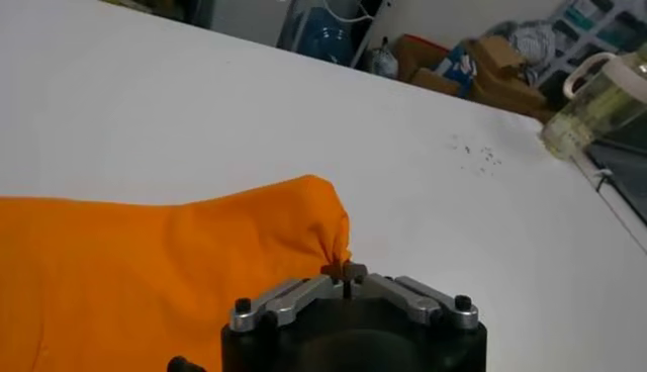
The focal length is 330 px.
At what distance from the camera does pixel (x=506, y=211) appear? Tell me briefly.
Roughly 502mm from the viewpoint.
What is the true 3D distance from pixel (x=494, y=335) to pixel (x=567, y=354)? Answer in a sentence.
It's about 109mm.
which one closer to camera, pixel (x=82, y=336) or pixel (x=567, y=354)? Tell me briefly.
Should be pixel (x=82, y=336).
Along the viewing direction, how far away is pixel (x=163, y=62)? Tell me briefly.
Depth: 390mm.
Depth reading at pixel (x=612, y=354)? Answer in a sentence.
It's about 412mm away.
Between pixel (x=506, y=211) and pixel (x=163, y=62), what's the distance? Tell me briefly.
Just about 515mm.
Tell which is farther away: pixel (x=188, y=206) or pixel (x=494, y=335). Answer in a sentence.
Pixel (x=494, y=335) is the more distant one.
